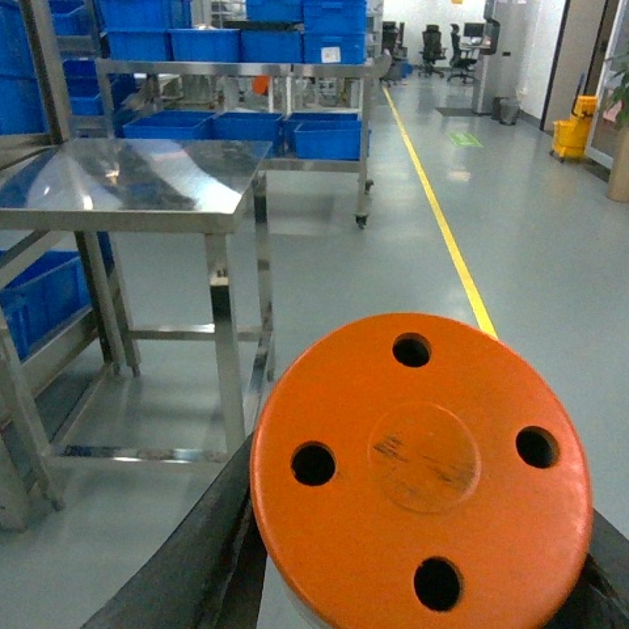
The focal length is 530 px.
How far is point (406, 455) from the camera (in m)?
0.07
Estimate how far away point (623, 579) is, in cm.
6.2
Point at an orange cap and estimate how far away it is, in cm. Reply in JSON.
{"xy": [421, 481], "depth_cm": 6.6}
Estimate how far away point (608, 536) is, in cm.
6.7
